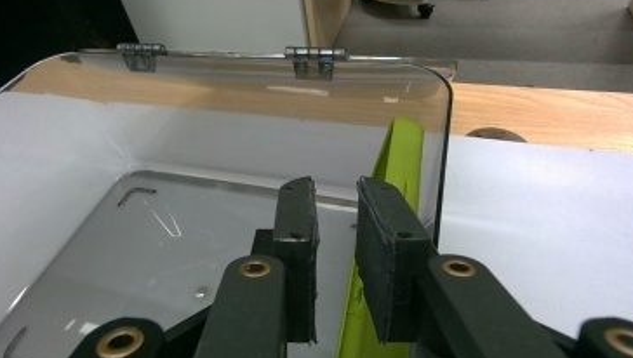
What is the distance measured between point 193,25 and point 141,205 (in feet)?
4.519

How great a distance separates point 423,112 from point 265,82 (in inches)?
3.30

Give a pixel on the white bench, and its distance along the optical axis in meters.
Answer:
(562, 212), 0.222 meters

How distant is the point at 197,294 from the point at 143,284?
3.6 centimetres

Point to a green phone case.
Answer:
(369, 346)

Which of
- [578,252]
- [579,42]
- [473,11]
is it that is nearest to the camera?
[578,252]

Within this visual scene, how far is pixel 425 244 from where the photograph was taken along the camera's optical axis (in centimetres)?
7.8

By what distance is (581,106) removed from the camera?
12.28 inches

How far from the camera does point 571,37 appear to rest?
58.67 inches

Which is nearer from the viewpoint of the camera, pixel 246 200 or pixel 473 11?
pixel 246 200

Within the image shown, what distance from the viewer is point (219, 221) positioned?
24.5 centimetres

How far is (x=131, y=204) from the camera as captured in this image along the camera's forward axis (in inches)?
10.38

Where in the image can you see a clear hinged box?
(197, 152)

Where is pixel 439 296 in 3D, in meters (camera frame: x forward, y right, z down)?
(0.067, 0.022, 0.021)

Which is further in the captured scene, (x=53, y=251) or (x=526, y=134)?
(x=526, y=134)

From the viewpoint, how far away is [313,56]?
180 mm

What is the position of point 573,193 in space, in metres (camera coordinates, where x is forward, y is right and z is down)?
(0.230, 0.154, 0.009)

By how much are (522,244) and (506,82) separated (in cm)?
131.7

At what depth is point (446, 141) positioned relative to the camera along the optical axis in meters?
0.131

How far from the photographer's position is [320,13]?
1405mm
